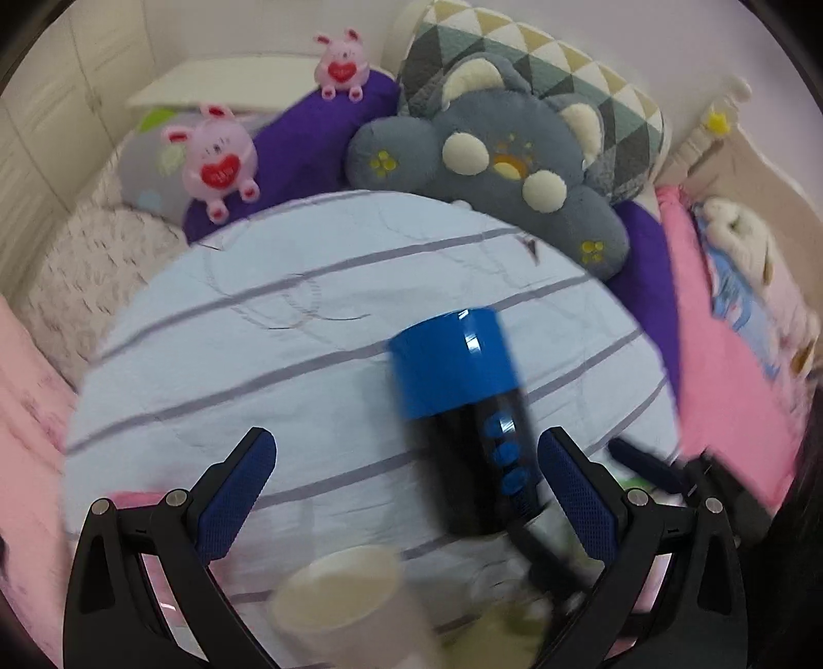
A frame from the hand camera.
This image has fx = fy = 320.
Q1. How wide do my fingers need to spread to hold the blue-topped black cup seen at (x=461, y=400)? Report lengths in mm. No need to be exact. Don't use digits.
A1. fifty-two millimetres

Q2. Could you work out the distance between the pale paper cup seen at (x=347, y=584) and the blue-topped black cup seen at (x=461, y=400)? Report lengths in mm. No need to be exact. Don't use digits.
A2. one hundred twenty-two millimetres

